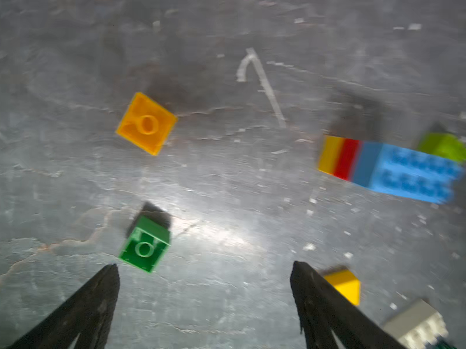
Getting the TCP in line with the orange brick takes 43 millimetres left and 50 millimetres up.
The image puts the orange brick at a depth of 142 millimetres.
